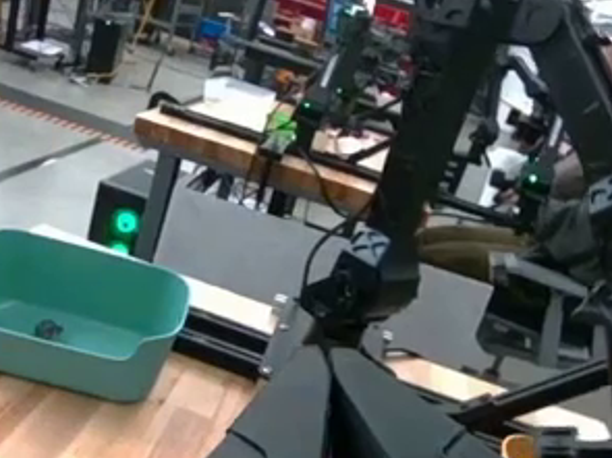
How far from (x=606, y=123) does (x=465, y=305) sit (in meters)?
1.245

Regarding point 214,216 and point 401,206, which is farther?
point 214,216

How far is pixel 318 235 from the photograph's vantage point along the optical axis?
1.656m

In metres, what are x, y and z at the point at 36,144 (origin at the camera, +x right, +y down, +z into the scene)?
(-1.645, -0.517, 4.034)

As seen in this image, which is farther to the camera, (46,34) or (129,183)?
(46,34)

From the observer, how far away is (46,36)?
576.1 cm

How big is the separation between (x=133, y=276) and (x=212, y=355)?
0.115m

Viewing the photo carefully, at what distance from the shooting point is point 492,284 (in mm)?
1825

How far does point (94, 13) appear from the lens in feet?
18.435

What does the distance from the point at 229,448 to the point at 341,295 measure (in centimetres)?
58.4

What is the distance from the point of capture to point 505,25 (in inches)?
21.55

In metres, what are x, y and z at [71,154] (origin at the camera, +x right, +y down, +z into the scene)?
(-1.440, -0.456, 4.072)

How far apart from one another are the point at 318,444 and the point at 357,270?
22.39 inches

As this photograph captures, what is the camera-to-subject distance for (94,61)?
5628 mm

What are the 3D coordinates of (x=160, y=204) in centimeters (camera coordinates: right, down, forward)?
(-38.9, -6.5, 177.9)

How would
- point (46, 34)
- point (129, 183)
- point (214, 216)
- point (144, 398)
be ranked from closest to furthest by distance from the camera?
point (144, 398) < point (214, 216) < point (129, 183) < point (46, 34)

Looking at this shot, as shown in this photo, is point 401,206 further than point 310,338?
No

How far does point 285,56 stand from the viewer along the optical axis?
3.145 metres

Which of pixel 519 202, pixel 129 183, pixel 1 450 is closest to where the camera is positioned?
pixel 1 450

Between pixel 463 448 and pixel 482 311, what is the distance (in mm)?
1705

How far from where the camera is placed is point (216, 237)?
1691 mm

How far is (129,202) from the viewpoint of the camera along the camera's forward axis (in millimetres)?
2190

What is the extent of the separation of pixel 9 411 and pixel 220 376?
214 mm
